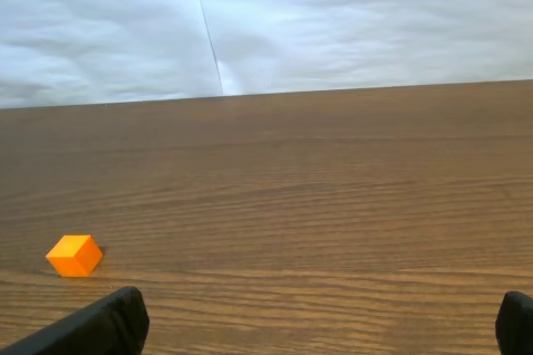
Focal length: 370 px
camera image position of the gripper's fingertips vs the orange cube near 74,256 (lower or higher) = lower
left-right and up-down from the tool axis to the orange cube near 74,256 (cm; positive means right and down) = -21.1, 11.5
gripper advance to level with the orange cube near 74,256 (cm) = 17.0
